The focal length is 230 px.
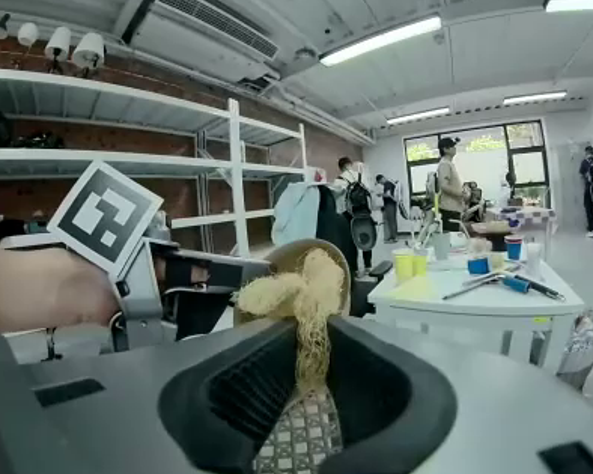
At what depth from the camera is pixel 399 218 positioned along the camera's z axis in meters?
5.13

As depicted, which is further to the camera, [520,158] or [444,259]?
[520,158]

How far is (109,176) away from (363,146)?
19.174 ft

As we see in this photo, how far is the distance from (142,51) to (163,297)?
2511 mm

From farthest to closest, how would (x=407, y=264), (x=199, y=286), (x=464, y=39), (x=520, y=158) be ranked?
(x=520, y=158) > (x=464, y=39) > (x=407, y=264) > (x=199, y=286)

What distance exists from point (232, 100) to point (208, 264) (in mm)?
1976

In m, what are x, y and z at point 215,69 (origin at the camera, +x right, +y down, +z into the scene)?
(-0.903, -1.753, 1.978)

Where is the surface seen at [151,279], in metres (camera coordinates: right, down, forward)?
(-0.103, 0.032, 0.149)

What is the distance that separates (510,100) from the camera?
2437 mm

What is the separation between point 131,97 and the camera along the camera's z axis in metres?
1.14

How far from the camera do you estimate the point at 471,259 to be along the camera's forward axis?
0.67 meters

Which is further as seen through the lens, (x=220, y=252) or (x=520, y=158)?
(x=520, y=158)

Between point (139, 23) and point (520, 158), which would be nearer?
point (139, 23)

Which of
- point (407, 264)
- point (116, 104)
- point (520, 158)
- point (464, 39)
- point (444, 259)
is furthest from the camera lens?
point (520, 158)

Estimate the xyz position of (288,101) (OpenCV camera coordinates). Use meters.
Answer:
(-0.140, -1.879, 2.815)

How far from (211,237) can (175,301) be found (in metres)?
2.24

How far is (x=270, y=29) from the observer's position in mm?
1773

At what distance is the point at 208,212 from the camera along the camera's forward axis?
2.25 metres

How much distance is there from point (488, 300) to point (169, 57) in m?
2.86

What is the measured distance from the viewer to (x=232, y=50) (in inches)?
67.09

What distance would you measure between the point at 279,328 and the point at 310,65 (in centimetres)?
300.8

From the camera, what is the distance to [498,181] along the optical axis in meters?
3.67

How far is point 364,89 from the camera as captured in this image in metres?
3.19
